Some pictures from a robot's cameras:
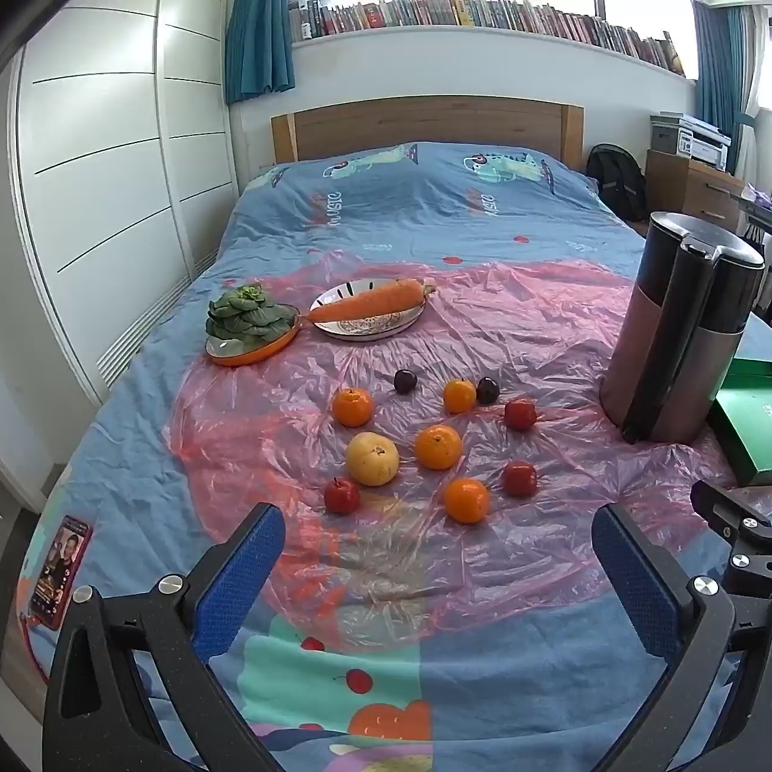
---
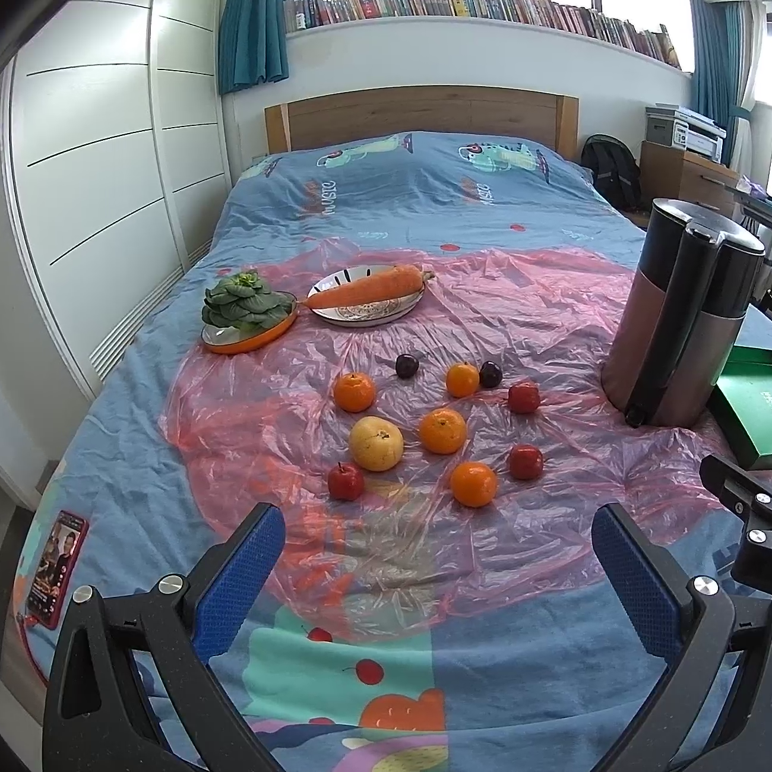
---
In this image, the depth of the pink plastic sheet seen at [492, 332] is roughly 47.3 centimetres.
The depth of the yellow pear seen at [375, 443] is 32.4 centimetres.
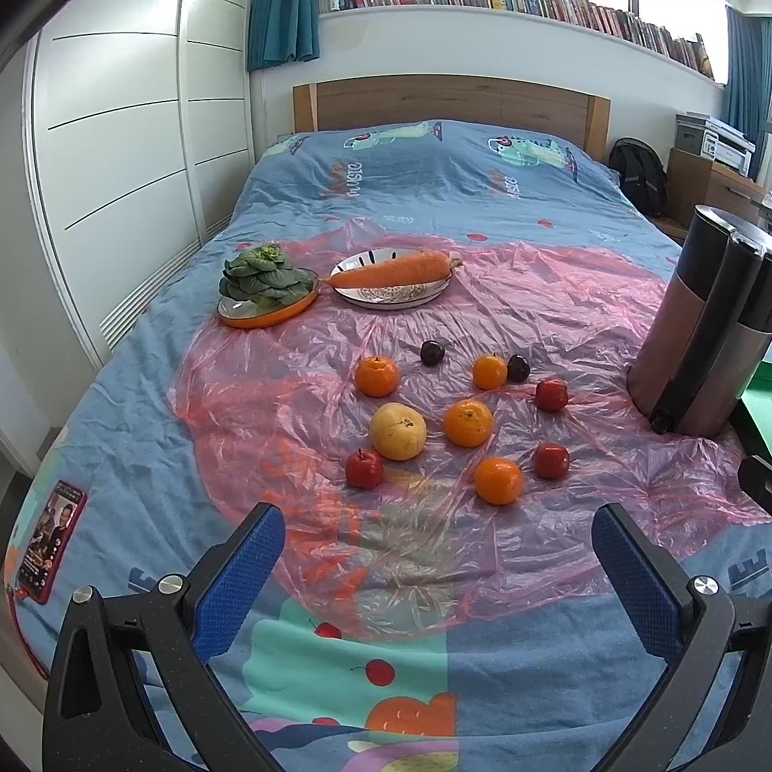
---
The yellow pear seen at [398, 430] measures 5.1 centimetres across.
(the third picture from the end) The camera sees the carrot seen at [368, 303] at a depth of 54.2 centimetres.
